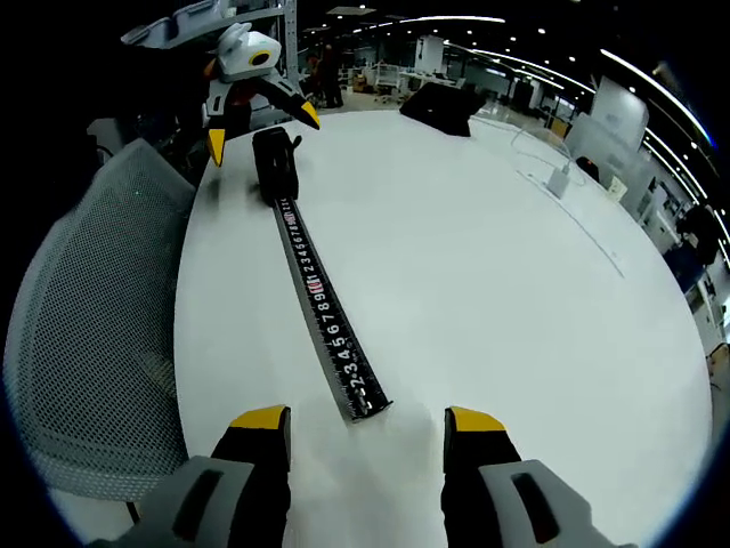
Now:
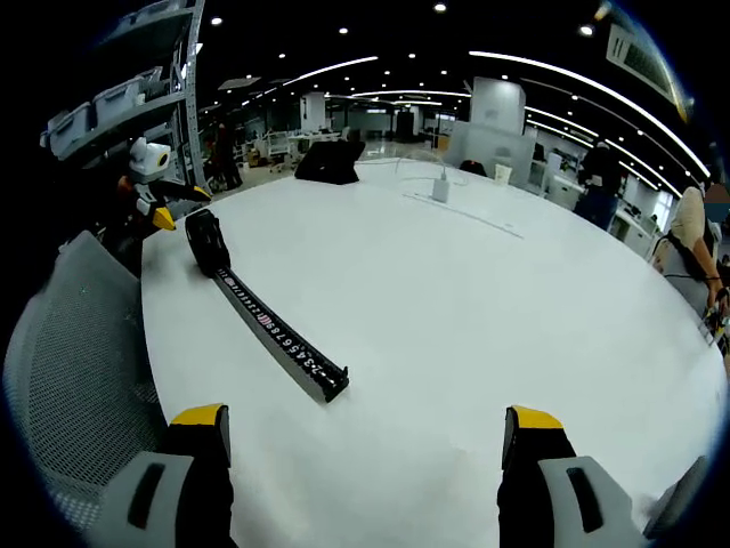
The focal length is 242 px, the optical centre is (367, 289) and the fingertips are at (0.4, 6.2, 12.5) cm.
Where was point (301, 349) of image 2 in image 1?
[347, 346]
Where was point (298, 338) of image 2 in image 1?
[347, 328]
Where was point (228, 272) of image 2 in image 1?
[292, 205]
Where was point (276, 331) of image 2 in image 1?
[324, 308]
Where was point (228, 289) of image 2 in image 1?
[284, 228]
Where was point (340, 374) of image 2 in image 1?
[381, 400]
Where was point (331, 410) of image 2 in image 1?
[356, 431]
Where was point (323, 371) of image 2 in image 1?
[363, 388]
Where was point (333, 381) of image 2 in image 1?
[370, 405]
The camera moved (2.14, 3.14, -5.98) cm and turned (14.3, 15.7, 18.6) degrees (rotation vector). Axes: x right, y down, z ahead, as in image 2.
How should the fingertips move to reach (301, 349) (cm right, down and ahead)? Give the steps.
Same point in image 1: (347, 346)
Lens distortion: small
Without the rotation = (347, 346) rotated by (-14.3, -15.7, -18.6) degrees = (306, 436)
Disparity in y = 436 − 349 = 87 px
Pixels from centre = 436 − 289 = 147 px
Depth = (focal length × move down − pixels from centre × move ahead) / disparity = (242 × 3.14 − 147 × (-5.98)) / 87 = (759.88 − (-879.06)) / 87 = 1638.94 / 87 = 18.8 cm
Right of the camera ≈ -5.4 cm
Down from the camera ≈ 4.9 cm
Offset = (right, down, depth) − fingertips = (-5.4, 4.9, 18.8) − (0.4, 6.2, 12.5) = (-5.8, -1.3, 6.3) cm
Between the fingers? no
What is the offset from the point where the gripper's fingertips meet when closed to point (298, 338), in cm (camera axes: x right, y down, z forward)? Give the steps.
Same point in image 1: (347, 328)
Lens distortion: small
Without the rotation = (347, 328) rotated by (-14.3, -15.7, -18.6) degrees = (300, 414)
Disparity in y = 414 − 338 = 76 px
Pixels from centre = 414 − 289 = 125 px
Depth = (focal length × move down − pixels from centre × move ahead) / disparity = (242 × 3.14 − 125 × (-5.98)) / 76 = (759.88 − (-747.5)) / 76 = 1507.38 / 76 = 19.8 cm
Right of the camera ≈ -5.9 cm
Down from the camera ≈ 4.2 cm
Offset = (right, down, depth) − fingertips = (-5.9, 4.2, 19.8) − (0.4, 6.2, 12.5) = (-6.3, -2.0, 7.3) cm
Between the fingers? no
